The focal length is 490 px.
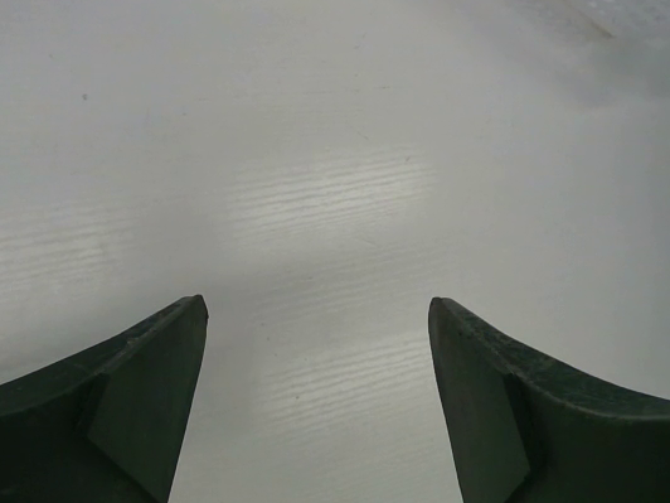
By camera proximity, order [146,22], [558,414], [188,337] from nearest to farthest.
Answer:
[558,414] < [188,337] < [146,22]

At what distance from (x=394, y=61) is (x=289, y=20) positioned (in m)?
0.067

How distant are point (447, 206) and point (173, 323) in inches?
8.46

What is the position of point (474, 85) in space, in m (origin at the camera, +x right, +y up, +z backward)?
(0.089, 0.106, -0.314)

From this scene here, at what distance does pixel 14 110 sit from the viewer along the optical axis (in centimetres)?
21.8

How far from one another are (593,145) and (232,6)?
263 mm

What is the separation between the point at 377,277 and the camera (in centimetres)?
27.9

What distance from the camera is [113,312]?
0.747 feet

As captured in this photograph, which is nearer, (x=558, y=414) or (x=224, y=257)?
(x=558, y=414)

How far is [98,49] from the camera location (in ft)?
0.761

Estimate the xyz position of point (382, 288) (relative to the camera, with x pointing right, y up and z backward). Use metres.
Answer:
(0.027, -0.021, -0.281)

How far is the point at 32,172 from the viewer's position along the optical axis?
21.9cm

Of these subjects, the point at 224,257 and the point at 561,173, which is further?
the point at 561,173

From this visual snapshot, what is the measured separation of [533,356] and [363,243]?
18.5 cm

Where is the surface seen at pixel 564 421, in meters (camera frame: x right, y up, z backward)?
(0.030, -0.023, -0.065)

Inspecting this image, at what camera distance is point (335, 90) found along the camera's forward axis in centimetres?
27.7

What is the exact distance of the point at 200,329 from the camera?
0.147 meters

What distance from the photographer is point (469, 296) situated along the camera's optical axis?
0.302 meters

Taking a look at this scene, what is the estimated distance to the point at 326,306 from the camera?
26.7cm

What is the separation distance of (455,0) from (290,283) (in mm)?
209

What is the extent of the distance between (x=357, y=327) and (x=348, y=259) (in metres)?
0.038

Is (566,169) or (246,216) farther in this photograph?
(566,169)

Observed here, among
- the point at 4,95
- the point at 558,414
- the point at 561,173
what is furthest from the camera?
the point at 561,173
